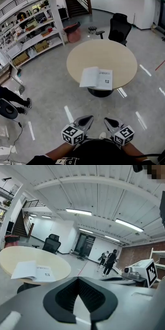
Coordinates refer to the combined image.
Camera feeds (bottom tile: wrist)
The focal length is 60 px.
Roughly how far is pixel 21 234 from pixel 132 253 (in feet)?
28.013

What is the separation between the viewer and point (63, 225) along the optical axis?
15.121 feet

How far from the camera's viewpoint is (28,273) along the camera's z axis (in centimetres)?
32.1

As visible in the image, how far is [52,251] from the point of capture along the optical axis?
1.600 meters

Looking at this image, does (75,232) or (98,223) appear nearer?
(98,223)

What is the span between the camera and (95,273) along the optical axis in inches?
120.00

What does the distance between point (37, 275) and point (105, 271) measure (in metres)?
3.481

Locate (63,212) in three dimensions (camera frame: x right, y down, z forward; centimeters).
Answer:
(-117.3, -221.9, 338.2)

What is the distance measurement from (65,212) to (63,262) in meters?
3.482

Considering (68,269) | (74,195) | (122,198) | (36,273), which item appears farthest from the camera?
(74,195)

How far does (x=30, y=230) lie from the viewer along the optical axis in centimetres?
380.9

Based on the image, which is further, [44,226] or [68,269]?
[44,226]

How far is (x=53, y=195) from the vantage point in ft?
6.783

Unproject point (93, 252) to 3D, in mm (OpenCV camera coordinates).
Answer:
(954, 456, 5292)

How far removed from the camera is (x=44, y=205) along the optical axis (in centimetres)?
383.7

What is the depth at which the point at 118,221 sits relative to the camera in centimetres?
208.8

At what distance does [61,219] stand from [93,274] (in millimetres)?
4519
